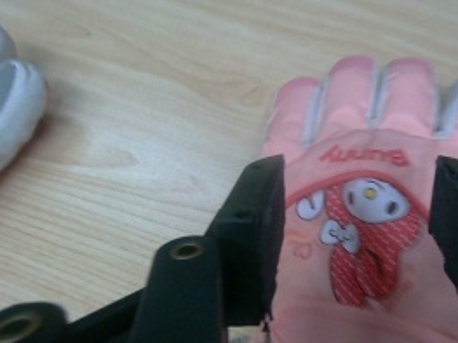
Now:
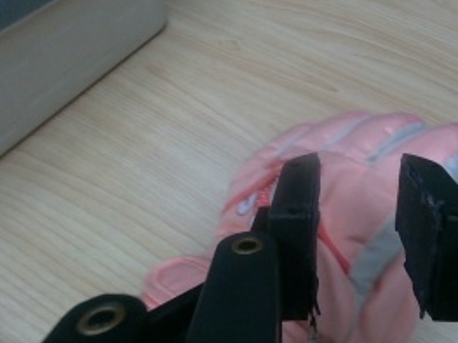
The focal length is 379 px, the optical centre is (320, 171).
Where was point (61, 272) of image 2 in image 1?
out of view
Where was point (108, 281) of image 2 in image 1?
out of view
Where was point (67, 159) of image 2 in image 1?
out of view
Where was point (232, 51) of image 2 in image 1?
out of view
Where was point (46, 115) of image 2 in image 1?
out of view
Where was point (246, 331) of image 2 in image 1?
on the gripper
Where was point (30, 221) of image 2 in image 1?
out of view
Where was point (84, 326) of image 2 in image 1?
on the gripper
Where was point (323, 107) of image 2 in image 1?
out of view
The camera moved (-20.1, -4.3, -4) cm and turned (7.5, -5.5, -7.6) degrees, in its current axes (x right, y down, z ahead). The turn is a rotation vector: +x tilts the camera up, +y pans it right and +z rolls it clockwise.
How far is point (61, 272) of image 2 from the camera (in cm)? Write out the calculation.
Match in image 1: out of view, so can't triangulate
Depth ≈ 20.8 cm
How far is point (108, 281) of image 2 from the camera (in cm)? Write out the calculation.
Match in image 1: out of view, so can't triangulate
Depth ≈ 20.7 cm
